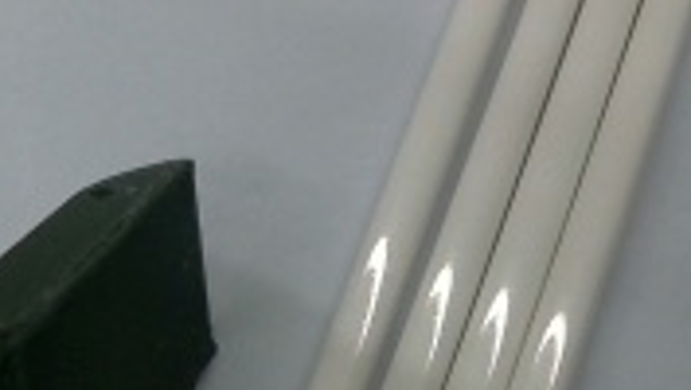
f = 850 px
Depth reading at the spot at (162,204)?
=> 0.081 m
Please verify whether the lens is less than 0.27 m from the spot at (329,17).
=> yes
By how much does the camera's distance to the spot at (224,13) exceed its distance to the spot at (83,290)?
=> 0.056 m
